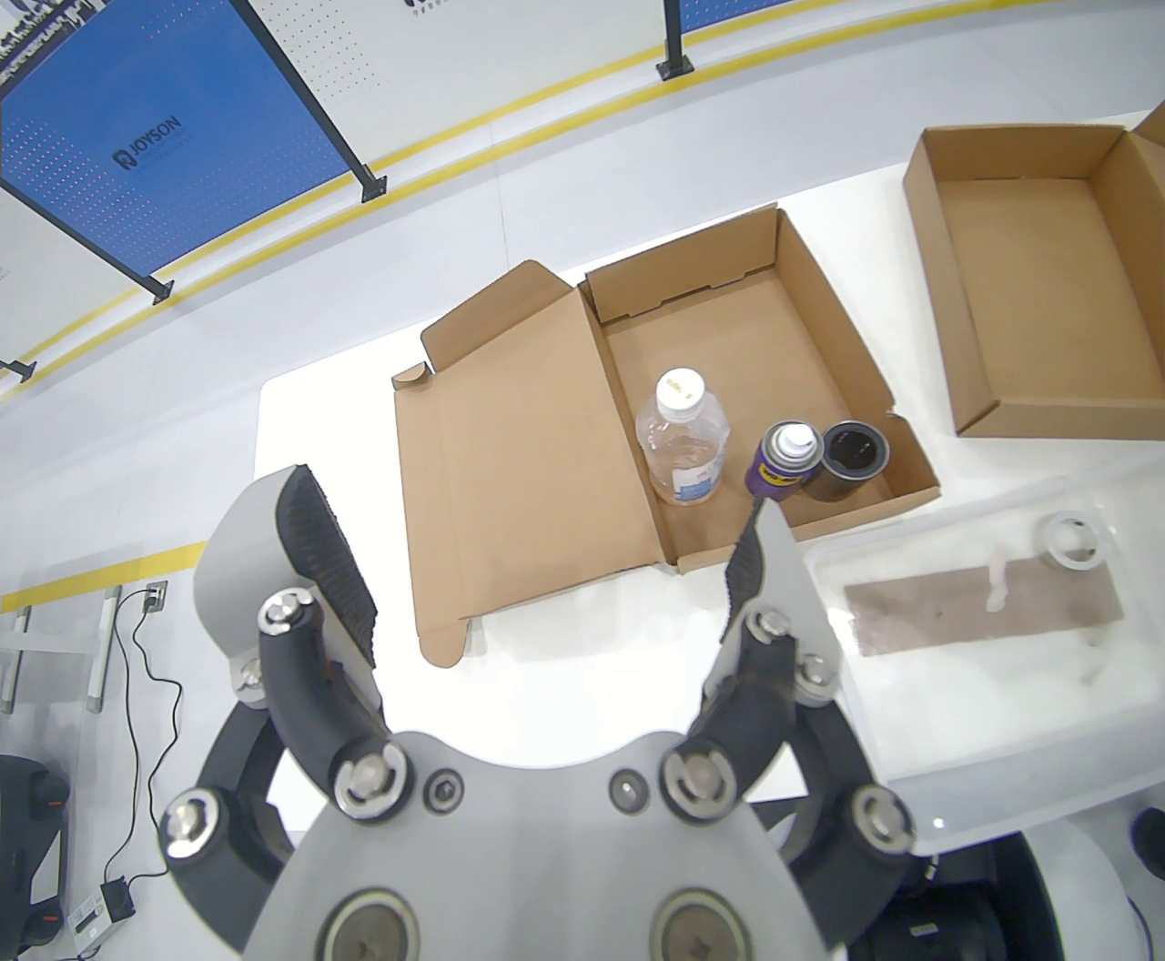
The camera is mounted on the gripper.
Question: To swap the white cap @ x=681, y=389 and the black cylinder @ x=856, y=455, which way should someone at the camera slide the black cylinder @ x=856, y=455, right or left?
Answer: left

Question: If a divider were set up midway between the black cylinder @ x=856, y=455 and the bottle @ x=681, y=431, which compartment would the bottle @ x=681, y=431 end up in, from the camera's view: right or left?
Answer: left

